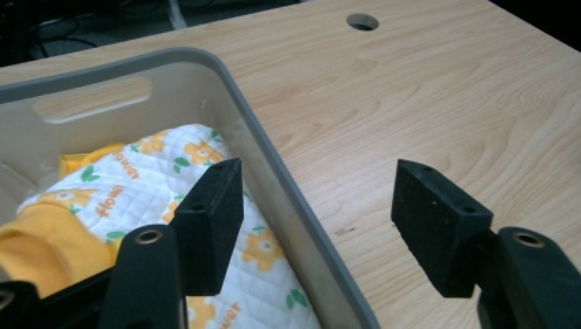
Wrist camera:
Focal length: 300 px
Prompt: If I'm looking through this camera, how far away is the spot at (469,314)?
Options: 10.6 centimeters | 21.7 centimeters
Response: 21.7 centimeters

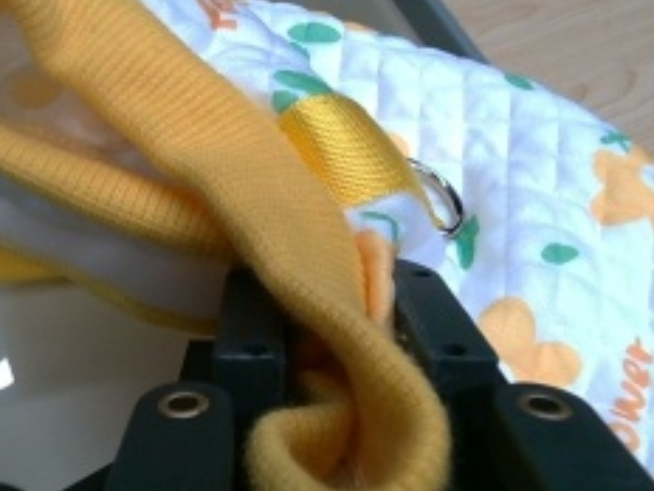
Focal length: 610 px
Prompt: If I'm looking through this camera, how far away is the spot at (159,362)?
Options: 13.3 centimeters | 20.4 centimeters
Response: 20.4 centimeters

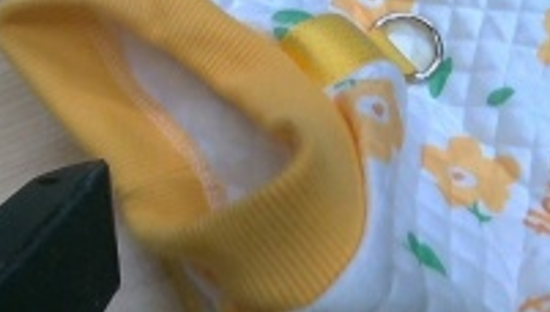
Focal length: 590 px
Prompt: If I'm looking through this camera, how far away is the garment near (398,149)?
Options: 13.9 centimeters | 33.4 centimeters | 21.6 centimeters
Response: 13.9 centimeters

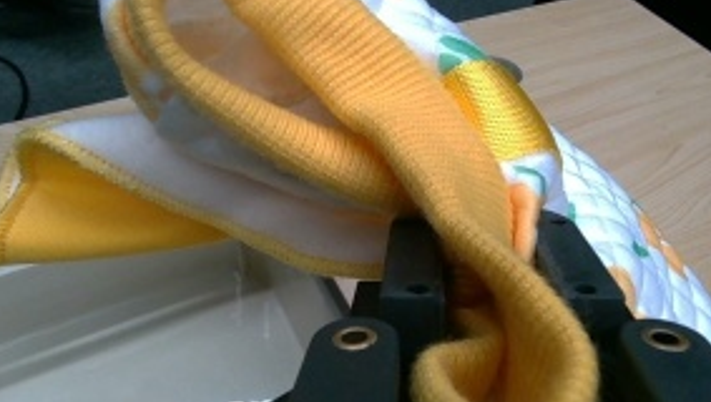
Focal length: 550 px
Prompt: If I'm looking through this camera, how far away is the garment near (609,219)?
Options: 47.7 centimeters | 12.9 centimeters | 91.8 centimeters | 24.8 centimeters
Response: 12.9 centimeters

